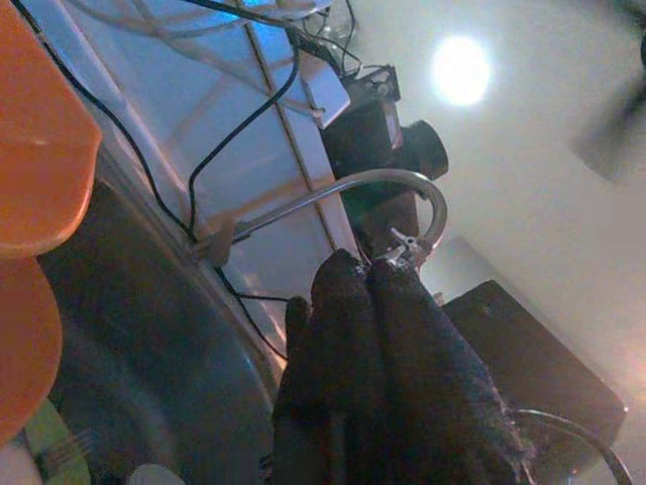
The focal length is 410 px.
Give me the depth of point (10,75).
8 in
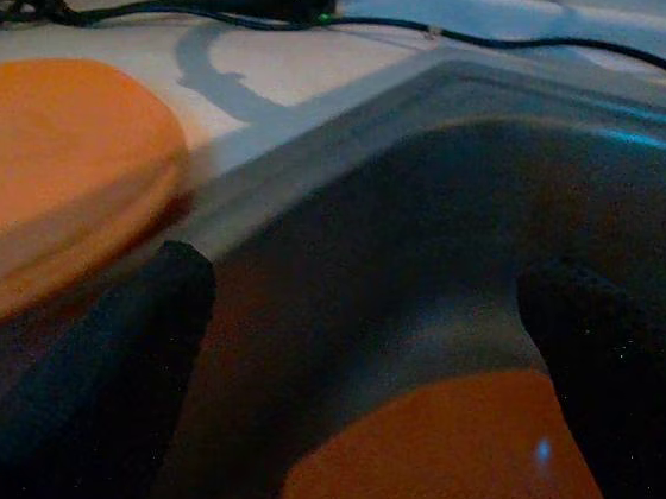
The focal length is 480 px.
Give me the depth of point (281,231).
8 in
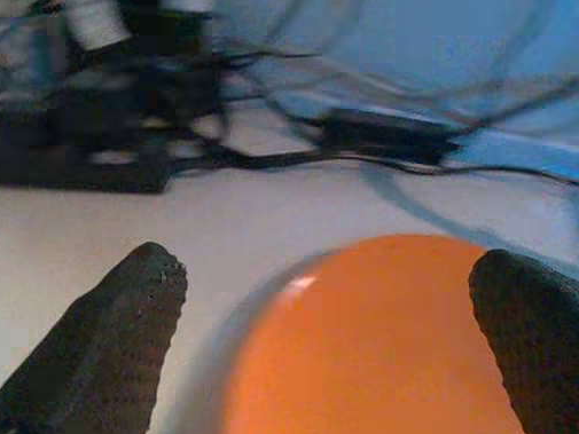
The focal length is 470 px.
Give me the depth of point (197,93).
20 in
